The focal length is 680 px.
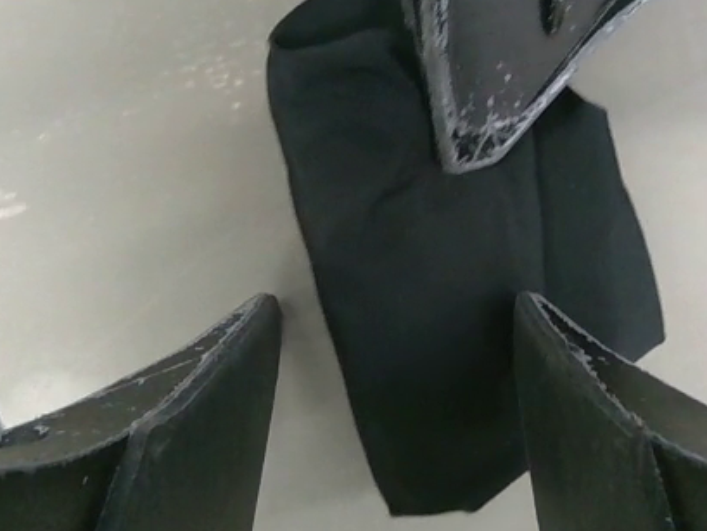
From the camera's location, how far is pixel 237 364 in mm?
113

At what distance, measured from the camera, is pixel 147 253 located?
0.490ft

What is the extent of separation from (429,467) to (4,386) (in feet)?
0.31

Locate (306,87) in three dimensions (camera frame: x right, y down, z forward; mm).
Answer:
(-10, -39, 147)

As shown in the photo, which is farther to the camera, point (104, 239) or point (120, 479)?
point (104, 239)

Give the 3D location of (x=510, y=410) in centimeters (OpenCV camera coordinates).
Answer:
(3.8, 3.5, 16.4)

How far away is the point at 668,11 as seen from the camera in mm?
161

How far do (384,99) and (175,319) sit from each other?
2.61 inches

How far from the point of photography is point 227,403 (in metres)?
0.11

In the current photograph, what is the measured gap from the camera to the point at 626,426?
0.259 ft

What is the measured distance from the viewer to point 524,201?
0.16m

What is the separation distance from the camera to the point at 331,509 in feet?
0.54

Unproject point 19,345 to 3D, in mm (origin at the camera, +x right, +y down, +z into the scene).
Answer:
(-69, 16, 148)

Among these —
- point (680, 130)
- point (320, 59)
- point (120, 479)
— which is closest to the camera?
point (120, 479)

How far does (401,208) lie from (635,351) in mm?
73

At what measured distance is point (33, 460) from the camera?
6.6cm

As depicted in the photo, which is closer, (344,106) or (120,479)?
(120,479)

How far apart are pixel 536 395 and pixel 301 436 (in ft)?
0.20

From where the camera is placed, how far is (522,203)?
0.16 meters

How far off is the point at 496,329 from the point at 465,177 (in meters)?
0.04

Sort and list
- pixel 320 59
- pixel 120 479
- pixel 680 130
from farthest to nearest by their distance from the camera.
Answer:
pixel 680 130 → pixel 320 59 → pixel 120 479

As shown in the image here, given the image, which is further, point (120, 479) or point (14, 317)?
point (14, 317)

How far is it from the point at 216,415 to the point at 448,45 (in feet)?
0.23
